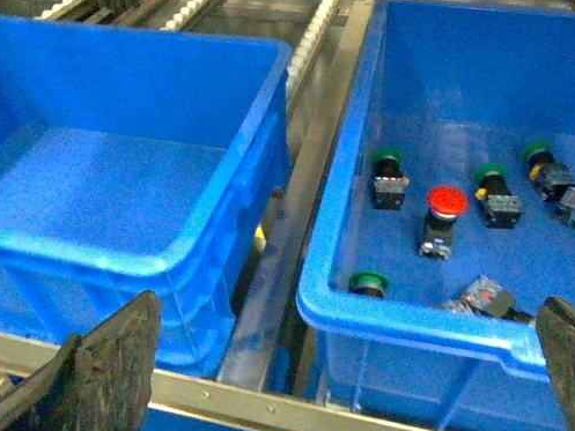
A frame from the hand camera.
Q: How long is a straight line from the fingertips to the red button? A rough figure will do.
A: Roughly 41 centimetres
